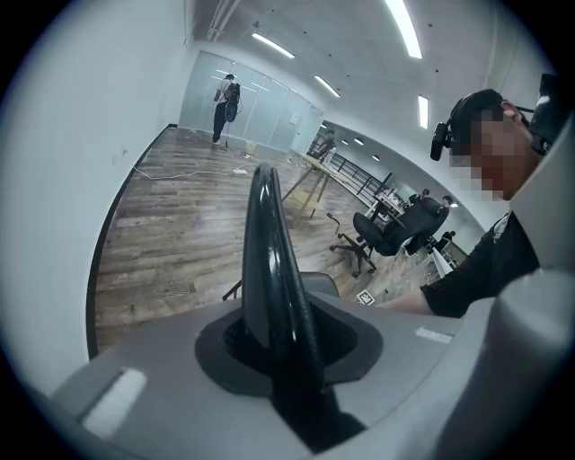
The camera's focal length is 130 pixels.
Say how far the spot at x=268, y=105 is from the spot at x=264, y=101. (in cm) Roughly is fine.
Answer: 18 cm
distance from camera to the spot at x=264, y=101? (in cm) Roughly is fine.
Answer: 345 cm
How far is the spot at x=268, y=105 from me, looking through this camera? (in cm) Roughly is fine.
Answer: 359 cm
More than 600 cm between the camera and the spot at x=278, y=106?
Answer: nope
